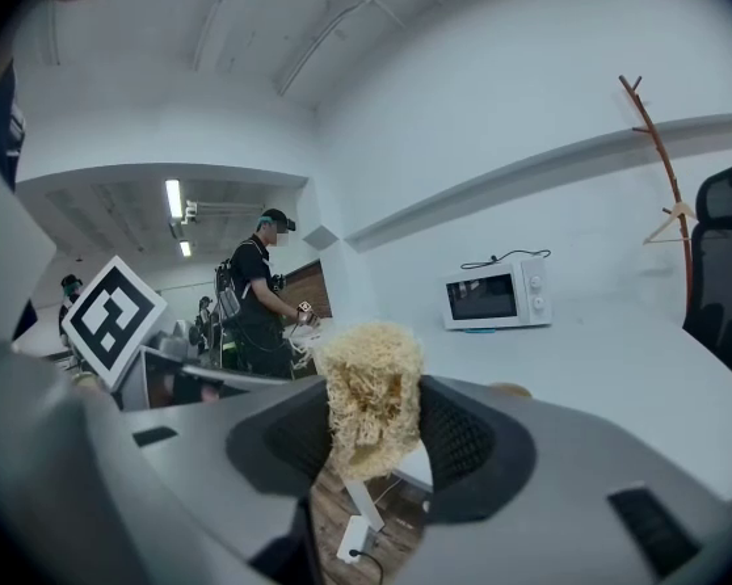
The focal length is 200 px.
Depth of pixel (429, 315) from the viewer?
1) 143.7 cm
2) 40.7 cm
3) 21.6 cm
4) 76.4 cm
1
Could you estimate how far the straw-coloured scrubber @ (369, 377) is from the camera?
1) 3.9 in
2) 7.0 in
1
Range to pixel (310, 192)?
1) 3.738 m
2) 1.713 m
2
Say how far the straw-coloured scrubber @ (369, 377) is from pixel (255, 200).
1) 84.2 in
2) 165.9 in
2
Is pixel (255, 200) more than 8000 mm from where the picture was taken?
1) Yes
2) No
2
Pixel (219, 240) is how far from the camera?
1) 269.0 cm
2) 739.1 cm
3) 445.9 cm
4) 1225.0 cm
3
